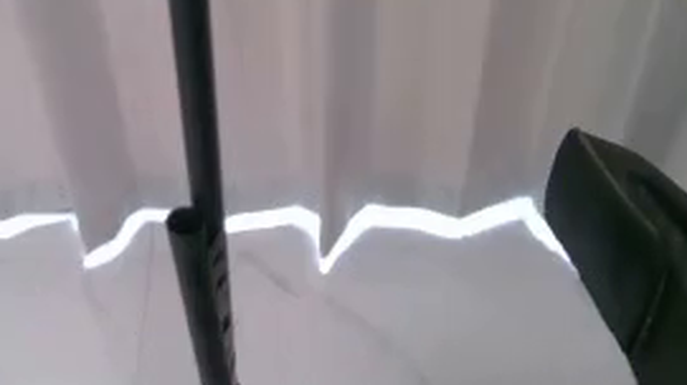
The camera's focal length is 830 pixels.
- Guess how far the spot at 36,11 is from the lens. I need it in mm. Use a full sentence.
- Relative to the camera, the spot at 36,11 sits at a depth of 1070 millimeters.
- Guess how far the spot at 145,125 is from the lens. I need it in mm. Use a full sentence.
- Relative to the camera, the spot at 145,125 sits at a depth of 1304 millimeters.
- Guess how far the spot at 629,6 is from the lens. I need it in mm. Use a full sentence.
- Relative to the camera, the spot at 629,6 sits at a depth of 1189 millimeters.
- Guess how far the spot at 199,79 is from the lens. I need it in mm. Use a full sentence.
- Relative to the camera, the spot at 199,79 sits at a depth of 349 millimeters.
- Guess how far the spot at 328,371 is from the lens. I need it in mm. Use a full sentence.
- Relative to the camera, the spot at 328,371 sits at a depth of 1242 millimeters.
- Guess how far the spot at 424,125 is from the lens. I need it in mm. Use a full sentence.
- Relative to the camera, the spot at 424,125 sits at a depth of 1337 millimeters.
